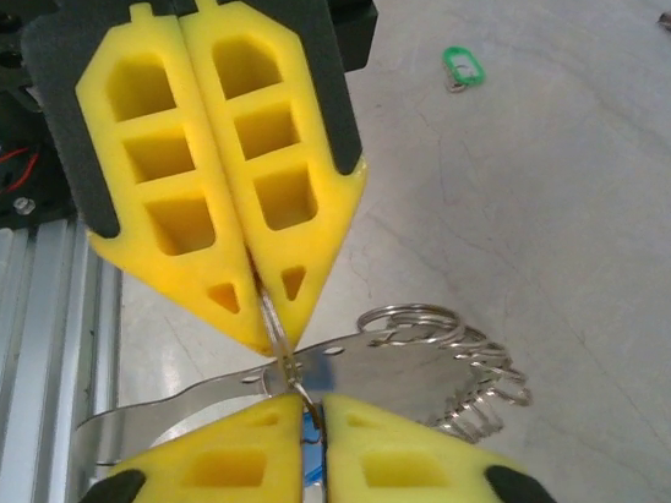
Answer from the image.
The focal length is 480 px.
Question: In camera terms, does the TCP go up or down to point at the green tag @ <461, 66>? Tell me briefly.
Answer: Needs to go up.

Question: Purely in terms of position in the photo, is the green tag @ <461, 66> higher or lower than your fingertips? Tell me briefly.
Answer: In the photo, the green tag @ <461, 66> appears higher than the fingertips.

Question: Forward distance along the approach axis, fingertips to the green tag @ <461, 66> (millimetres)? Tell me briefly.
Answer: Close to 330mm.

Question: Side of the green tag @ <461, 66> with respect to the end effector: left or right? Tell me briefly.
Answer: My answer: right.

